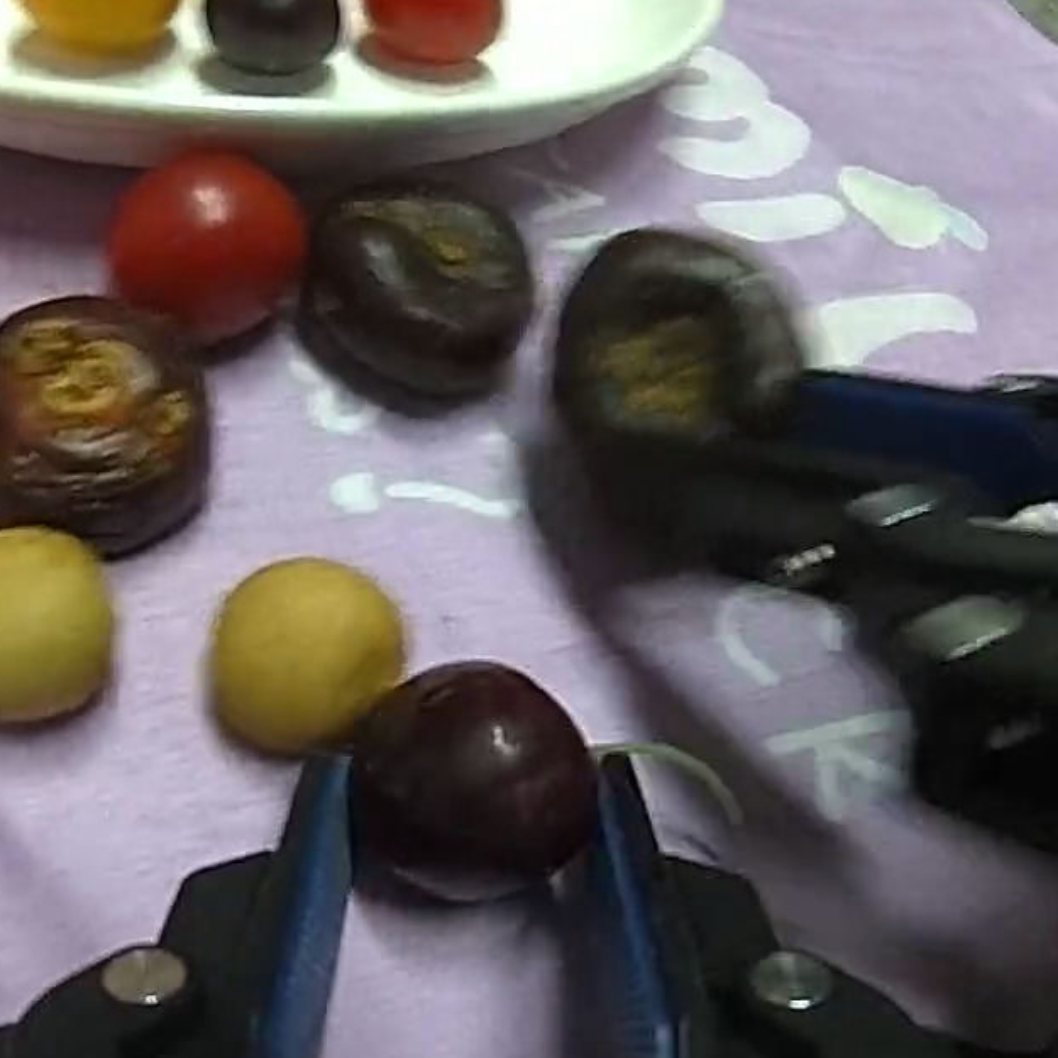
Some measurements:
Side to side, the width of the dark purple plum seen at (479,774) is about 2.7 cm.
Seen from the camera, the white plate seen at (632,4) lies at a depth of 24.3 cm.
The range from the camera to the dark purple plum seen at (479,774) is 10.7 cm.
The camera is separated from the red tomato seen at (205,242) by 15.1 cm.
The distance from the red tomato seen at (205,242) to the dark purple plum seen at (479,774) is 9.1 cm.
